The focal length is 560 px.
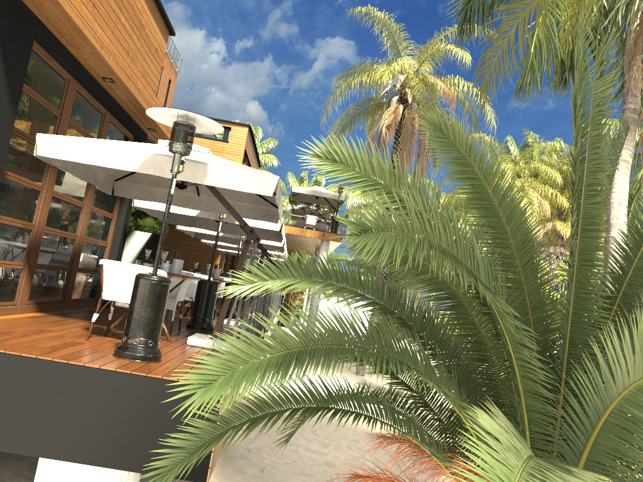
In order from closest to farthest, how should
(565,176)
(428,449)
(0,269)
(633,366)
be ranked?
(633,366) < (428,449) < (0,269) < (565,176)

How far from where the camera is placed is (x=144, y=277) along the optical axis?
4.73m

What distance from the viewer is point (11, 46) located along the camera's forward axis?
5.05m

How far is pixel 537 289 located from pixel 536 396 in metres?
0.99

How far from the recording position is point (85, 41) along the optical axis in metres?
5.80

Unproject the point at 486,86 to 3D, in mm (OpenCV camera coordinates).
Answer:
(2182, -1901, 7341)

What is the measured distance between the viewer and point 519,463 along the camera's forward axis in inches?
93.1

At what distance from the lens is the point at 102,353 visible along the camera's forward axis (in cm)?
475

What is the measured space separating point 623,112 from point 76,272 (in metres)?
10.2

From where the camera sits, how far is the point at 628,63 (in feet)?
21.8

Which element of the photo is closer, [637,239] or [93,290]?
[637,239]

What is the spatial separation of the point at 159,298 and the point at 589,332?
3.31 metres

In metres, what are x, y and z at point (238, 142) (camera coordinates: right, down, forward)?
(-3.39, -3.60, 22.88)

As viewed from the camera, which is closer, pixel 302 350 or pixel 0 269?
pixel 302 350

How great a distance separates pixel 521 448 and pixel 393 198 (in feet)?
6.05

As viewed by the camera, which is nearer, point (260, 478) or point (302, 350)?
point (302, 350)

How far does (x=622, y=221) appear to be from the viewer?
1028 cm

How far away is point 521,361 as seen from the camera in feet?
11.0

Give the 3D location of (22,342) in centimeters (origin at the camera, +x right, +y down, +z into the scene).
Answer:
(-246, 93, 459)

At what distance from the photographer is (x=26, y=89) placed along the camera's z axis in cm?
568

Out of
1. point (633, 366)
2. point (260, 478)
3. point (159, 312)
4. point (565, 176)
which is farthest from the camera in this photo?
point (565, 176)

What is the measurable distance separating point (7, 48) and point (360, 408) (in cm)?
437

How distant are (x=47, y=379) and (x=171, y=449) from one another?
1.25 meters
